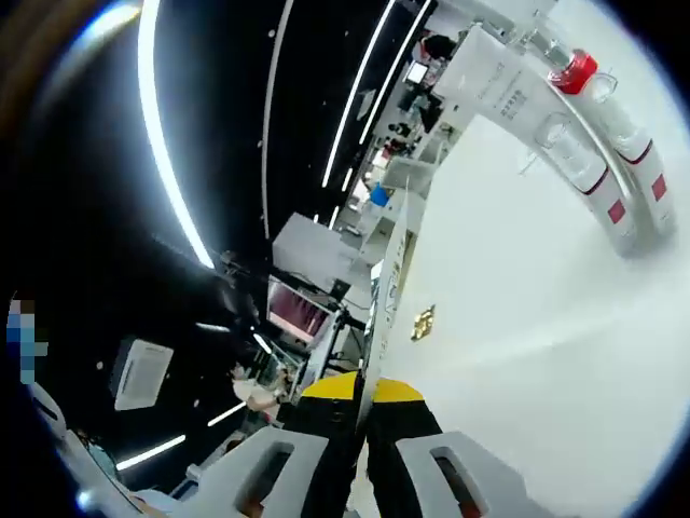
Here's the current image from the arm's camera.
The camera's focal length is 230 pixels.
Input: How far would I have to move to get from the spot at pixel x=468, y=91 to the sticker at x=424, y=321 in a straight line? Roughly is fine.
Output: 0.39 meters
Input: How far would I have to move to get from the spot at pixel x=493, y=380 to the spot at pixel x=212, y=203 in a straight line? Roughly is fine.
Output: 3.14 meters
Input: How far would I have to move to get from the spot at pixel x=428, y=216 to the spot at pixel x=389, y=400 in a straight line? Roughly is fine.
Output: 0.73 meters
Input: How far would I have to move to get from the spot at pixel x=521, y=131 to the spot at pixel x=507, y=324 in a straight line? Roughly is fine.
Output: 0.19 meters
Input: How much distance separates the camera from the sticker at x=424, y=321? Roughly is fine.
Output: 0.42 meters
